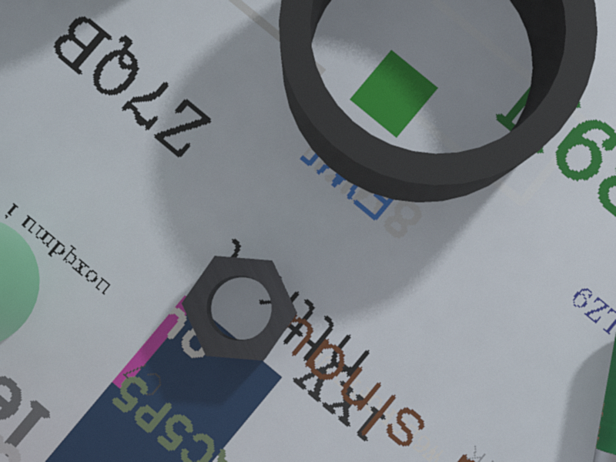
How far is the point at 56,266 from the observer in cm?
36.0

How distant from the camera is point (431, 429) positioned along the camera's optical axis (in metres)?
0.356

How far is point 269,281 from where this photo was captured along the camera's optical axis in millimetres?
343

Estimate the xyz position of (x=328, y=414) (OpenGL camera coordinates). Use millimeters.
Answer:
(7, -61, -357)

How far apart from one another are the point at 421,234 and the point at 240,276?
63 mm

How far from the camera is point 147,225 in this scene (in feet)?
1.186

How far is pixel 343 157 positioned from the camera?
32.2cm

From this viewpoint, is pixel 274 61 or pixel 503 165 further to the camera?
pixel 274 61

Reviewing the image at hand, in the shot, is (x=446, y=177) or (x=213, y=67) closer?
(x=446, y=177)

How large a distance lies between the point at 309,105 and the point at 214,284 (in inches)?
2.67

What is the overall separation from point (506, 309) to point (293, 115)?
0.316ft

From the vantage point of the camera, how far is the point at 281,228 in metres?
0.362

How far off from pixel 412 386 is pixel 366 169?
82 mm

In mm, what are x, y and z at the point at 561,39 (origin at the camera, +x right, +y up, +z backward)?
(76, 58, -323)

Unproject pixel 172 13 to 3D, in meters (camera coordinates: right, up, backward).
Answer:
(-0.046, 0.075, -0.368)

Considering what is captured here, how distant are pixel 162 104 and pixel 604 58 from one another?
151 mm

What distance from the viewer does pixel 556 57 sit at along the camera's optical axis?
12.91 inches

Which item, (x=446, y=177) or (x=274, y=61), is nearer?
(x=446, y=177)

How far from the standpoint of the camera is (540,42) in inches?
13.83

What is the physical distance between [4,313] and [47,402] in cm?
4.3

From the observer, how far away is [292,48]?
0.318 m
